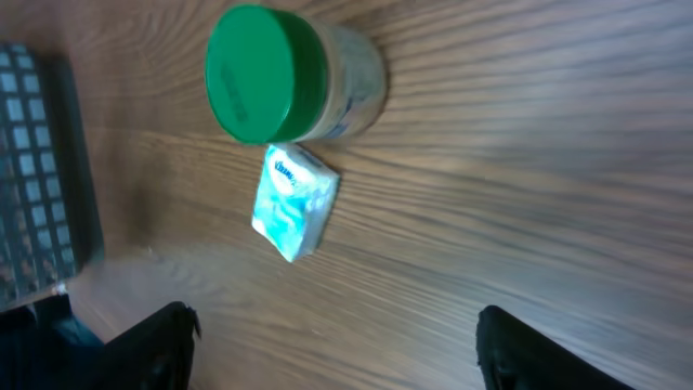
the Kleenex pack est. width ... 6 cm.
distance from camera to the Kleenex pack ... 25 cm.
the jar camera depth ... 15 cm.
